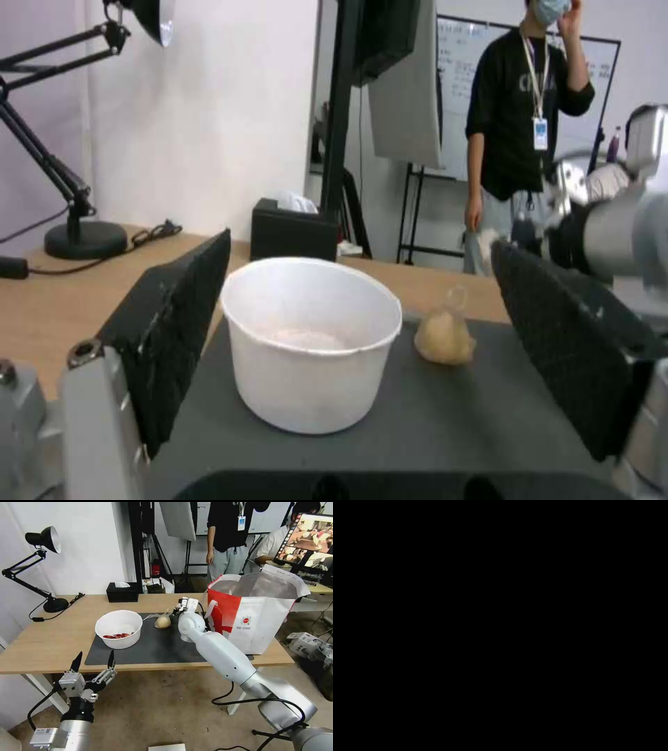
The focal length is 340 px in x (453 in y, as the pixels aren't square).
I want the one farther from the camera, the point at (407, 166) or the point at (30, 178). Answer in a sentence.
Looking at the point at (407, 166) and the point at (30, 178), the one further back is the point at (407, 166).

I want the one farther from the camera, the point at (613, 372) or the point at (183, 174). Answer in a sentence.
Looking at the point at (613, 372) and the point at (183, 174), the one further back is the point at (183, 174).

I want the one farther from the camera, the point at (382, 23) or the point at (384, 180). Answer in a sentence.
Looking at the point at (382, 23) and the point at (384, 180), the one further back is the point at (384, 180).

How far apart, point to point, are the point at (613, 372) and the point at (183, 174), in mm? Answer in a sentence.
The direct distance between the point at (613, 372) and the point at (183, 174) works out to 917 mm.

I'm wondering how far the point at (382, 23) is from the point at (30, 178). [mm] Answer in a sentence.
The real-world distance between the point at (30, 178) and the point at (382, 23) is approximately 916 mm.

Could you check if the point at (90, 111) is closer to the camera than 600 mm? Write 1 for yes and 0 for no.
0

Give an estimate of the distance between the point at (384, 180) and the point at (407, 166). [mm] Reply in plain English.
Straight-line distance, the point at (384, 180) to the point at (407, 166): 229 mm.

